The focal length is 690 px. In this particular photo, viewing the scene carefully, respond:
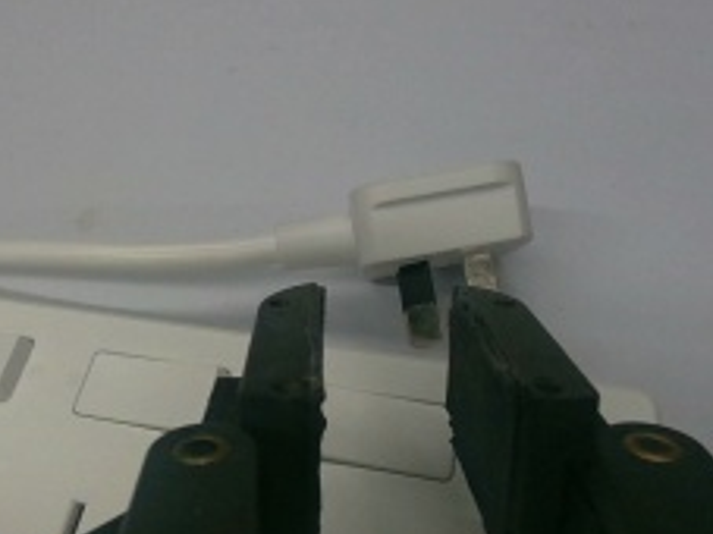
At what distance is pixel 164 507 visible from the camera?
0.204ft

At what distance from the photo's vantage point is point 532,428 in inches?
2.89

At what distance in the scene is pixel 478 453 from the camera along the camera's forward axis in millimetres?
86

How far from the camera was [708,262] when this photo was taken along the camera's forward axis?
0.543 ft

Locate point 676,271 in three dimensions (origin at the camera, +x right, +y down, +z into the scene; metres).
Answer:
(0.076, 0.001, 0.165)

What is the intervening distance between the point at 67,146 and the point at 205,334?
102 millimetres

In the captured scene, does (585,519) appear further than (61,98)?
No

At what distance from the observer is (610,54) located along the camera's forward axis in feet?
0.669

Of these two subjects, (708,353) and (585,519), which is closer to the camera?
(585,519)

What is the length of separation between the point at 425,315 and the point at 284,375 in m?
0.079

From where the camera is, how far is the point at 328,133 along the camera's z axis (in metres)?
0.198

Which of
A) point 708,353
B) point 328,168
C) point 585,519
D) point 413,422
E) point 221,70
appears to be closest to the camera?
point 585,519

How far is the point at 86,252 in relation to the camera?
0.178m

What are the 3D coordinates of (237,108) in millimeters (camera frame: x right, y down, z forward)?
(-36, -48, 207)

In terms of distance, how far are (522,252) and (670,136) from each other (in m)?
0.054

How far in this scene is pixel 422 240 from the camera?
0.463 ft

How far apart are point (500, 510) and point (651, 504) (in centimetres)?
1.9

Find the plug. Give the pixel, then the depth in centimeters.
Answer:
(441, 218), 14.1 centimeters
